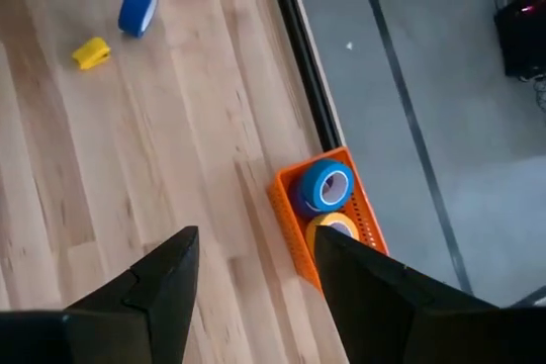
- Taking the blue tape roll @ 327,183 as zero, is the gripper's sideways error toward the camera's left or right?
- left
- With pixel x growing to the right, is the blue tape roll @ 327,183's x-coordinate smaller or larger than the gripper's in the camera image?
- larger
